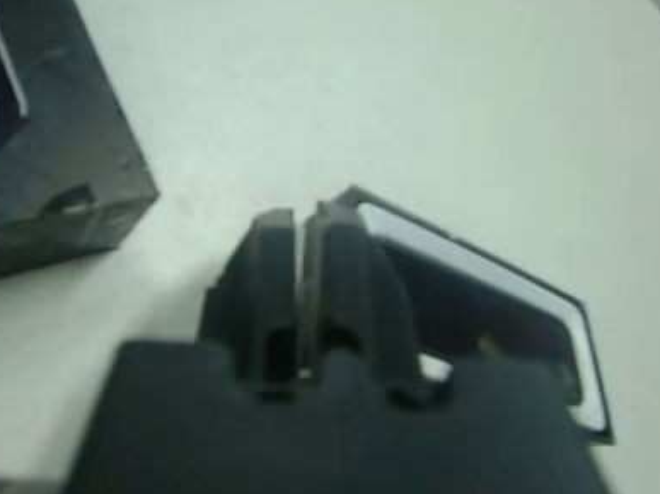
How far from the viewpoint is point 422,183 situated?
0.622 ft

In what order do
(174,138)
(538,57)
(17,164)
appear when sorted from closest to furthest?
(17,164) < (174,138) < (538,57)

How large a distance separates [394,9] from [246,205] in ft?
0.46

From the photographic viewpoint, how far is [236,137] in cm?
14.3

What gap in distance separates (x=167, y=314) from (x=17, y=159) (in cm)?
4.6

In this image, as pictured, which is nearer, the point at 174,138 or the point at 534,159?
the point at 174,138

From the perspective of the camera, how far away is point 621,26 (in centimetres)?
46.9

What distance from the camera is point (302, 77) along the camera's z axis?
0.558 feet

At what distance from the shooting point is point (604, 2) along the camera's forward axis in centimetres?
46.6

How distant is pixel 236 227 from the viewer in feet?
0.43

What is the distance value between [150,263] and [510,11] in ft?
0.95

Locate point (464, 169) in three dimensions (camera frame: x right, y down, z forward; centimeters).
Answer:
(5.5, -3.2, 21.2)

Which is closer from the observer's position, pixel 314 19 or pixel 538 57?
pixel 314 19

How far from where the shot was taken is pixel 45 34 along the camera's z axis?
89 mm

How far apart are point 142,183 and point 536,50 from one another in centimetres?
29.5

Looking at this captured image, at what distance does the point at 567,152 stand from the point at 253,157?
0.21 m

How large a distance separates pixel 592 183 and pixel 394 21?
151mm

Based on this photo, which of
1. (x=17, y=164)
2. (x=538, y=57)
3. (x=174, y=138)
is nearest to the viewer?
(x=17, y=164)

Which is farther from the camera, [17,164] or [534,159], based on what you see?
[534,159]

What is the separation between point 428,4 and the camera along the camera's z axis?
24.7cm

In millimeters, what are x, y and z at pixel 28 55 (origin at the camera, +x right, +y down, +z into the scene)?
(-53, -34, 86)

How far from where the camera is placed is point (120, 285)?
0.11 metres

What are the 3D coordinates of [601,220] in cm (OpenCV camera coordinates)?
(14.5, -1.4, 27.9)
